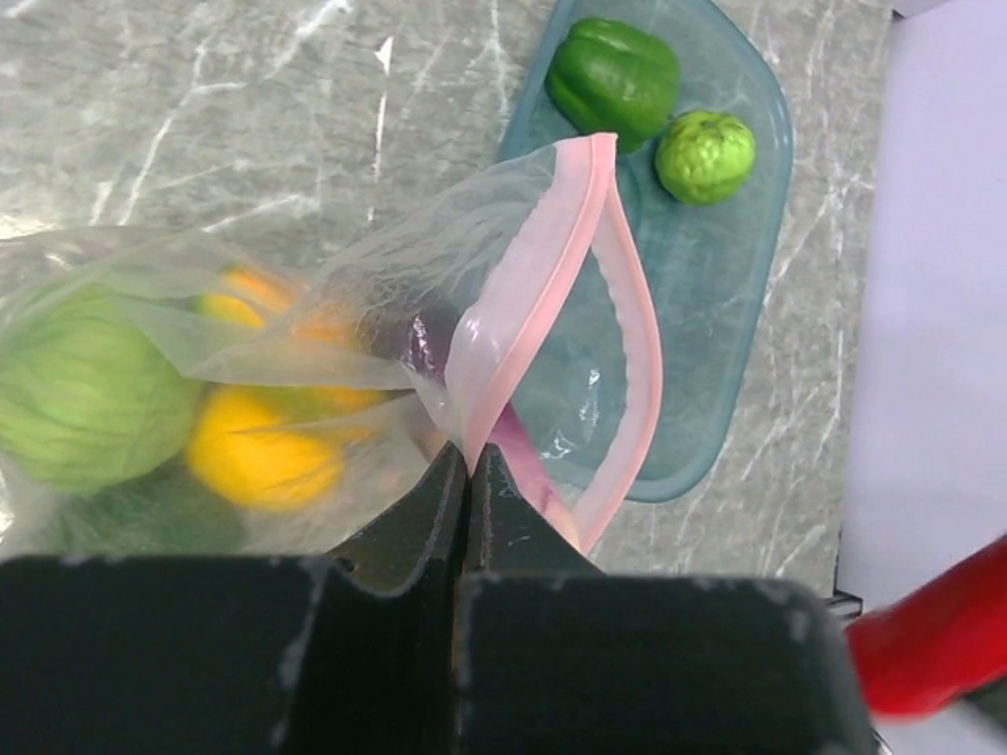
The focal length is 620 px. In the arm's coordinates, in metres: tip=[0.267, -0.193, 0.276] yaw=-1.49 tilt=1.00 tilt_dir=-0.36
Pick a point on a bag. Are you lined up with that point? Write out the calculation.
Bag: at (208, 397)
Where the gripper would land if lowered straight down: (291, 411)
Gap right in the picture ≈ -0.034 m
Gap up in the picture ≈ 0.006 m
Picture right, in the arm's axes = (cos(yaw), sin(yaw)) = (cos(-1.49), sin(-1.49)) = (0.081, -0.997)
Picture up, in the arm's axes = (-sin(yaw), cos(yaw)) = (0.997, 0.081)
Move = gap right · picture right + gap up · picture up = -0.034 · (0.081, -0.997) + 0.006 · (0.997, 0.081) = (0.003, 0.034) m
Goal = tip + move = (0.267, -0.193) + (0.003, 0.034) = (0.270, -0.159) m
Distance to move = √(0.003² + 0.034²) = 0.034 m
Lined up (within 0.02 m)? 0.034 ≥ 0.02, so no
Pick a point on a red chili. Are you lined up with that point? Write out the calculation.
Red chili: at (932, 648)
Where the gripper would land if lowered straight down: (291, 411)
Gap right in the picture ≈ 0.122 m
Gap up in the picture ≈ -0.058 m
Picture right, in the arm's axes = (cos(yaw), sin(yaw)) = (cos(-1.49), sin(-1.49)) = (0.081, -0.997)
Picture up, in the arm's axes = (-sin(yaw), cos(yaw)) = (0.997, 0.081)
Move = gap right · picture right + gap up · picture up = 0.122 · (0.081, -0.997) + (-0.058) · (0.997, 0.081) = (-0.048, -0.126) m
Goal = tip + move = (0.267, -0.193) + (-0.048, -0.126) = (0.219, -0.319) m
Distance to move = √((-0.048)² + (-0.126)²) = 0.135 m
Lined up (within 0.02 m)? 0.135 ≥ 0.02, so no
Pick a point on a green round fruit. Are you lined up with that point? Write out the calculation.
Green round fruit: at (704, 161)
Where the gripper would land if lowered straight down: (291, 411)
Gap right in the picture ≈ 0.317 m
Gap up in the picture ≈ 0.186 m
Picture right, in the arm's axes = (cos(yaw), sin(yaw)) = (cos(-1.49), sin(-1.49)) = (0.081, -0.997)
Picture up, in the arm's axes = (-sin(yaw), cos(yaw)) = (0.997, 0.081)
Move = gap right · picture right + gap up · picture up = 0.317 · (0.081, -0.997) + 0.186 · (0.997, 0.081) = (0.211, -0.301) m
Goal = tip + move = (0.267, -0.193) + (0.211, -0.301) = (0.478, -0.494) m
Distance to move = √(0.211² + (-0.301)²) = 0.368 m
Lined up (within 0.02 m)? 0.368 ≥ 0.02, so no
